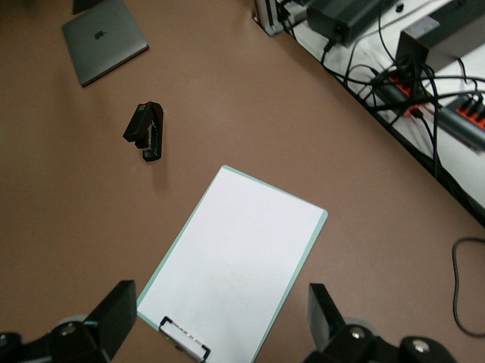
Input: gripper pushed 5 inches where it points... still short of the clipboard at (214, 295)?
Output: yes
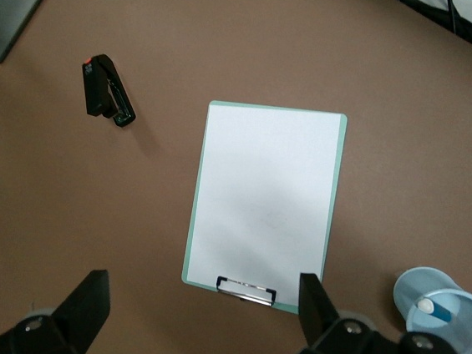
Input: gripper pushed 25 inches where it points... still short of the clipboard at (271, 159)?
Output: no
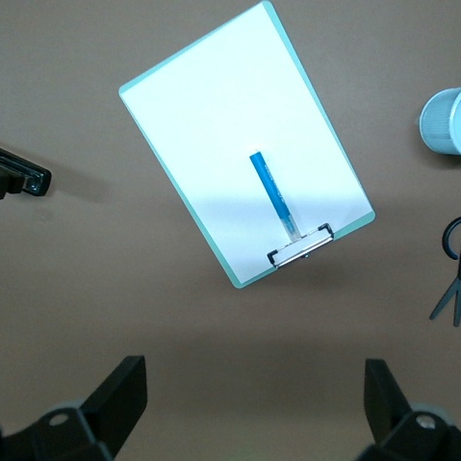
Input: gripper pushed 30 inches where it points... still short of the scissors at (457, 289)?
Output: no
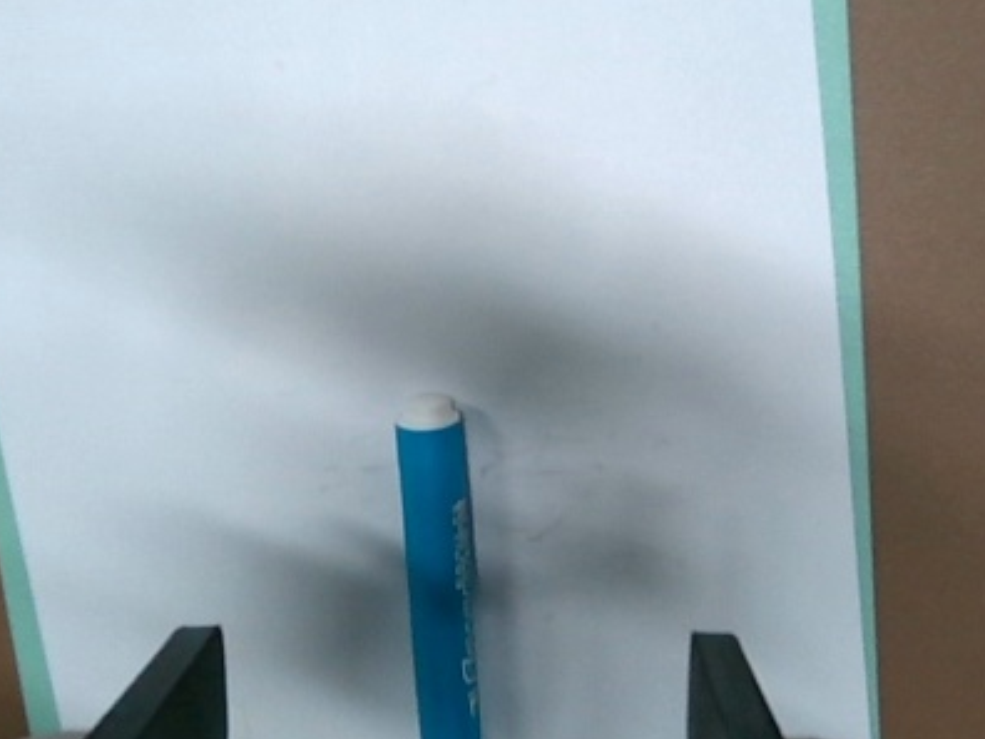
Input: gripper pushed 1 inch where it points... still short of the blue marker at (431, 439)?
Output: yes
